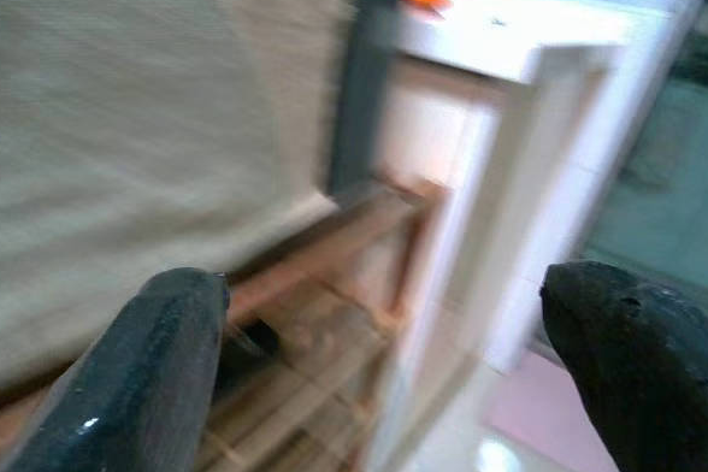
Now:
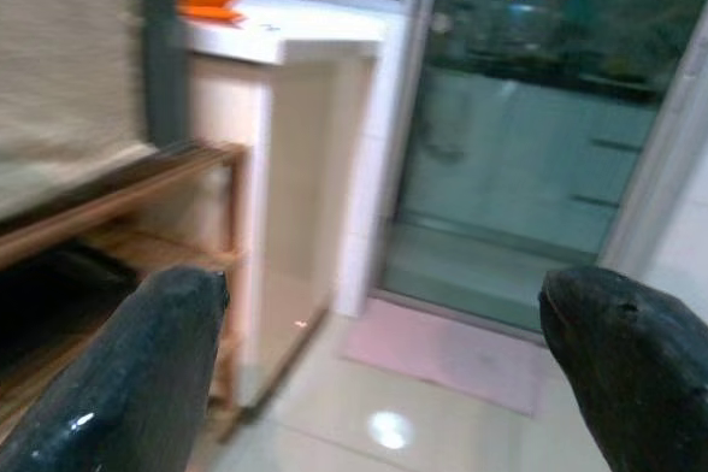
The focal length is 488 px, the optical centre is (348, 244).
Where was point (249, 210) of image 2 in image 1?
[429, 266]
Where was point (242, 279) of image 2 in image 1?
[400, 350]
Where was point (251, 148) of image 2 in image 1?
[450, 193]
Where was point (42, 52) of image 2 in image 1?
[209, 65]
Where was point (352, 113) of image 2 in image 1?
[564, 137]
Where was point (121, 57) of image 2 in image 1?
[317, 68]
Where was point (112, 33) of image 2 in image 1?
[313, 31]
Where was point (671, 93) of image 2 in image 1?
out of view
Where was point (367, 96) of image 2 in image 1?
[584, 115]
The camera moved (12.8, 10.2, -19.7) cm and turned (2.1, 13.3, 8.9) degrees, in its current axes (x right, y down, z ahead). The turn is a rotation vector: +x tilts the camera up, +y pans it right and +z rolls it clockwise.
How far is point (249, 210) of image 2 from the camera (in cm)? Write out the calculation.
Same point in image 1: (429, 266)
Lens distortion: small
With the camera's turn undone = (429, 266) rotated by (-2.1, -13.3, -8.9) degrees = (319, 280)
Parallax in x = 319 - 249 = 70 px
Pixels from centre = 319 - 348 = -29 px
Depth = (focal length · move right - pixels from centre · move ahead) / parallax = (488 · 12.8 - (-29) · (-19.7)) / 70 = (6246.4 - 571.3) / 70 = 5675.1 / 70 = 81.1 cm
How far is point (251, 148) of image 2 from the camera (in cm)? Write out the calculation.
Same point in image 1: (450, 193)
Lens distortion: small
With the camera's turn undone = (450, 193) rotated by (-2.1, -13.3, -8.9) degrees = (328, 206)
Parallax in x = 328 - 251 = 77 px
Pixels from centre = 328 - 348 = -20 px
Depth = (focal length · move right - pixels from centre · move ahead) / parallax = (488 · 12.8 - (-20) · (-19.7)) / 77 = (6246.4 - 394) / 77 = 5852.4 / 77 = 76.0 cm
